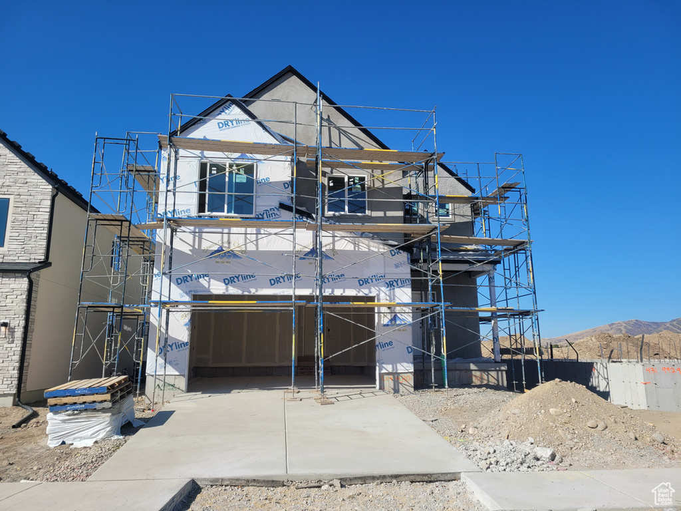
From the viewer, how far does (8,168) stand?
1148 centimetres

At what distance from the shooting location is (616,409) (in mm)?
8523

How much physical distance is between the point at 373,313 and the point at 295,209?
398 cm

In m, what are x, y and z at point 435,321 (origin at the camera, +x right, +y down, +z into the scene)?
(3.06, 2.12, 14.15)

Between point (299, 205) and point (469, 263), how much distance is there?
7133mm

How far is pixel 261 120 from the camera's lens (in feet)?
43.5

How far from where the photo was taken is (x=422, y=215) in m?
16.1

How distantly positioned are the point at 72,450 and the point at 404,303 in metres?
8.34

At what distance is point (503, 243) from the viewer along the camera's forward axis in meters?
15.0

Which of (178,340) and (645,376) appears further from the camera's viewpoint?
(645,376)

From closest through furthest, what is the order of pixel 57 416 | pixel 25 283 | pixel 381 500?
pixel 381 500 < pixel 57 416 < pixel 25 283

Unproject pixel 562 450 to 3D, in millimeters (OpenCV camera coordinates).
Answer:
(3477, 3040, 6906)

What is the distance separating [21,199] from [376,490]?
37.0ft

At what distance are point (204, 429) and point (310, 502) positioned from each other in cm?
356

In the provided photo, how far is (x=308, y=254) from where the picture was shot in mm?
12656

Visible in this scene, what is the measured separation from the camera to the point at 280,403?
10500 mm

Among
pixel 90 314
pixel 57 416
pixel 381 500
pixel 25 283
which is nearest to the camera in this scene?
pixel 381 500

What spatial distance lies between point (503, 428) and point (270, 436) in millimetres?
4072

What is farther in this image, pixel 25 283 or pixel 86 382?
pixel 25 283

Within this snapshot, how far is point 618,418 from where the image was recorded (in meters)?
8.08

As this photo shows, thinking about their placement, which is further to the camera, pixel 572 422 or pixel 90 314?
pixel 90 314

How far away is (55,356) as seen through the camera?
39.4 ft

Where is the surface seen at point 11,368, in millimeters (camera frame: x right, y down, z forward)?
(-7652, 2638, 10281)
